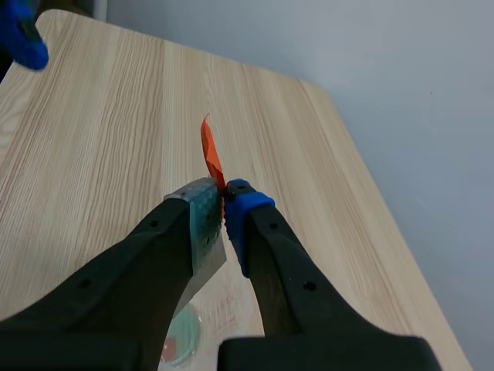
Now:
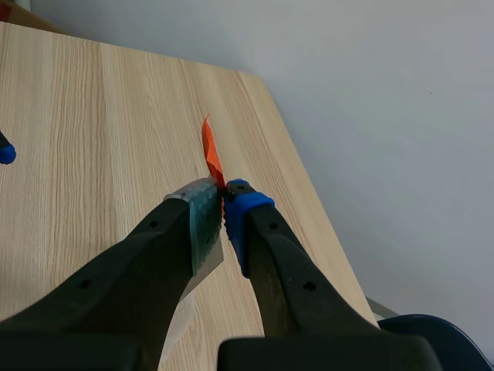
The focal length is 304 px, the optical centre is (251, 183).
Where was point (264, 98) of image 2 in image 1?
[328, 108]
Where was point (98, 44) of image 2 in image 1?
[162, 41]
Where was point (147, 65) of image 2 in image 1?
[209, 64]
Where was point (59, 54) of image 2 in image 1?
[123, 45]
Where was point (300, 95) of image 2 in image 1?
[368, 108]
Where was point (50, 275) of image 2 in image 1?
[76, 258]
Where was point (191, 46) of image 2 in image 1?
[253, 56]
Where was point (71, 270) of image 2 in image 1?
hidden
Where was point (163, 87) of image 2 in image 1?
[223, 85]
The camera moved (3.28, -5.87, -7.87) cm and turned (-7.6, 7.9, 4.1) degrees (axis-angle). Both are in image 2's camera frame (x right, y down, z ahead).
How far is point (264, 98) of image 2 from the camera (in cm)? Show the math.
In image 1: (328, 108)
Lens distortion: small
Without the rotation = (328, 108) rotated by (7.6, -7.9, -4.1) degrees = (280, 62)
Shift in y = 62 - 98 = -36 px
Pixels from centre = 62 - 183 = -121 px
Depth = (focal length · move down - pixels from centre · move ahead) / shift = (304 · (-5.87) - (-121) · (-7.87)) / (-36) = (-1784.48 - 952.27) / (-36) = -2736.75 / (-36) = 76.0 cm
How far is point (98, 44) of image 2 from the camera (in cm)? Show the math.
In image 1: (162, 41)
Lens distortion: small
Without the rotation = (162, 41) rotated by (7.6, -7.9, -4.1) degrees = (92, -12)
Shift in y = -12 - 44 = -56 px
Pixels from centre = -12 - 183 = -195 px
Depth = (focal length · move down - pixels from centre · move ahead) / shift = (304 · (-5.87) - (-195) · (-7.87)) / (-56) = (-1784.48 - 1534.65) / (-56) = -3319.13 / (-56) = 59.3 cm
